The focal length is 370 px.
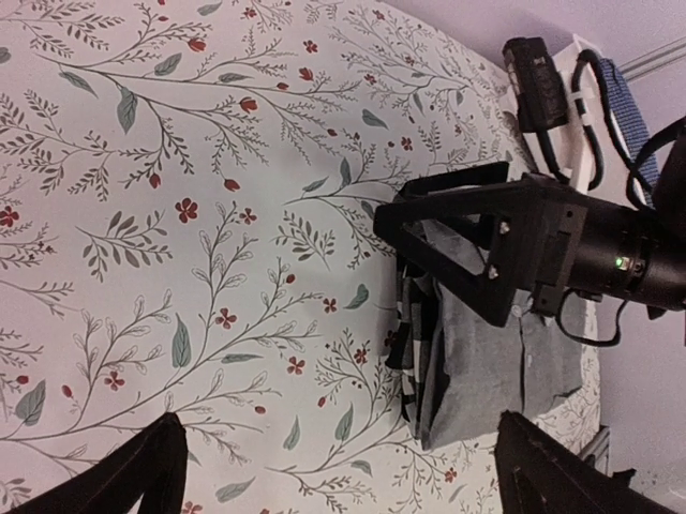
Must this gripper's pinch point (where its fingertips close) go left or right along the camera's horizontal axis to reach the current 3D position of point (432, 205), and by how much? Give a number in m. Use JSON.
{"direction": "right", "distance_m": 0.042}

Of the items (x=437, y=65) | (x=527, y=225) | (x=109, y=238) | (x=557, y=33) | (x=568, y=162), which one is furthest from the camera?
(x=557, y=33)

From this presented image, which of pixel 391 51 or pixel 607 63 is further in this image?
pixel 607 63

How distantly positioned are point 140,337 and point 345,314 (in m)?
0.156

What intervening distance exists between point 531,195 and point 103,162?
0.253 meters

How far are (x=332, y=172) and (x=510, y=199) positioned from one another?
0.630 feet

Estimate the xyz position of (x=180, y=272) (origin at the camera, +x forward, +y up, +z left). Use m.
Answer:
(0.227, -0.013, 0.106)

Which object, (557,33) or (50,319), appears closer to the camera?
(50,319)

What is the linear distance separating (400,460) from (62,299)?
0.972ft

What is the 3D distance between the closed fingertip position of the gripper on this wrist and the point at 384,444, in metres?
0.224

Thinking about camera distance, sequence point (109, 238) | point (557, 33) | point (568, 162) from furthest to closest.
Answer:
point (557, 33) > point (109, 238) > point (568, 162)

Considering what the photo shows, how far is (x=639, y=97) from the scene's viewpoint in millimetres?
541

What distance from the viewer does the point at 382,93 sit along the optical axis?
14.42 inches

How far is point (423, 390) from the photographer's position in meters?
0.271

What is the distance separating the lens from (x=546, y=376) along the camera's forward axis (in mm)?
323

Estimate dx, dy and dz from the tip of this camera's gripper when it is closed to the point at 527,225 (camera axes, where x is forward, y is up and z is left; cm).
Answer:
(4.4, 6.3, -7.7)

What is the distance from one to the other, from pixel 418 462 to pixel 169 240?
0.286 m

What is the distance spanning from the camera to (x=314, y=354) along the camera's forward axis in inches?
10.54

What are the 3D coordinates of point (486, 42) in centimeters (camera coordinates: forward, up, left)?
(51.4, 35.5, -24.7)

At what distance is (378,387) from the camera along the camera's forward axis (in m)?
0.292

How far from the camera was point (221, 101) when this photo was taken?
265 mm

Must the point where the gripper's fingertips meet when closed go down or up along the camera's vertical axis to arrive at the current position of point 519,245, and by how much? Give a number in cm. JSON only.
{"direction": "up", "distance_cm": 5.5}

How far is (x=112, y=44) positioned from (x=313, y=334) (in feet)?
0.931

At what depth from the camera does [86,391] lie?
177mm

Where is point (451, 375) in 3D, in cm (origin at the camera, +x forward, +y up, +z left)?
(23.8, -8.6, -7.8)

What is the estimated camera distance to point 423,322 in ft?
0.864

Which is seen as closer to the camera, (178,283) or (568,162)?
(568,162)
